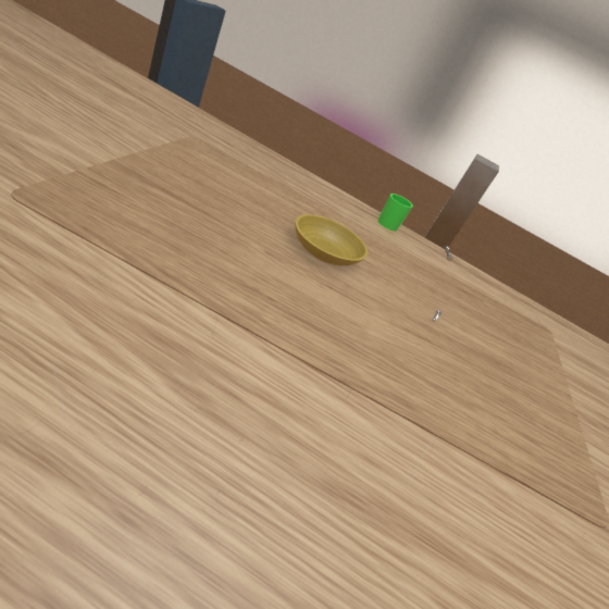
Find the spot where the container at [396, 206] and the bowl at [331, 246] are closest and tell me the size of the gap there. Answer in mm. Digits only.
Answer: 130
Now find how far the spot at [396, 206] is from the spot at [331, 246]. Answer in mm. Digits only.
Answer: 159
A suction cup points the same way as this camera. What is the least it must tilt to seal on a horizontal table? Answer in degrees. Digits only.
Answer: 58
